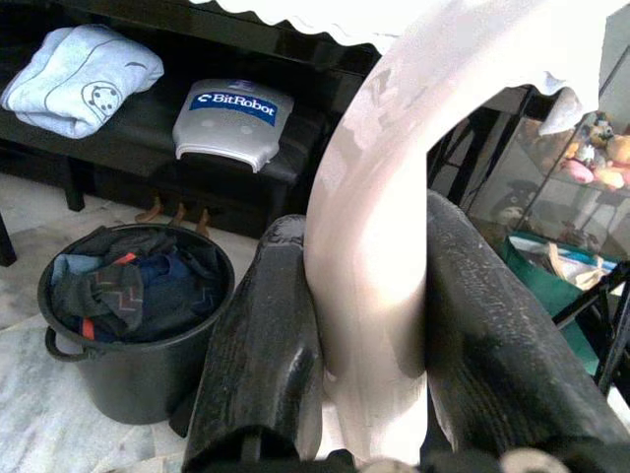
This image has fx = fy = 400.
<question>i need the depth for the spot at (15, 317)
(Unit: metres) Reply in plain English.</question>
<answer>0.796 m, roughly.</answer>
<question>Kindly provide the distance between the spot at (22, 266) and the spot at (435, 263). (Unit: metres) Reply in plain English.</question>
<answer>~1.058 m</answer>
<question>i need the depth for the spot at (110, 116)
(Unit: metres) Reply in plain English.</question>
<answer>The camera is 0.645 m from the spot at (110, 116).</answer>
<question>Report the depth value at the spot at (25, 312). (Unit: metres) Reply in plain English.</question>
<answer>The depth is 0.809 m.</answer>
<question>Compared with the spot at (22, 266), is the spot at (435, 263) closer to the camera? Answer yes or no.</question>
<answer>Yes</answer>
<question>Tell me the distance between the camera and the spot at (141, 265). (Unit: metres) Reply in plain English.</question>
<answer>Its depth is about 0.647 m.</answer>
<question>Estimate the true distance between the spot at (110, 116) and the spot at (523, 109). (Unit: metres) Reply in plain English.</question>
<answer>It's about 0.642 m.</answer>
